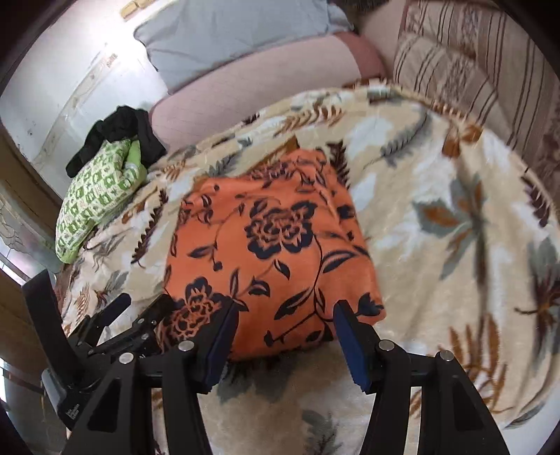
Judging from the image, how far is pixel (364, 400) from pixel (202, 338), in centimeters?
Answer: Close to 14.8 centimetres.
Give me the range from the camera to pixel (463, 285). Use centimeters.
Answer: It's roughly 15.5 centimetres from the lens.
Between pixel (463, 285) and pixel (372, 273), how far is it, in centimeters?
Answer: Around 11.3 centimetres.
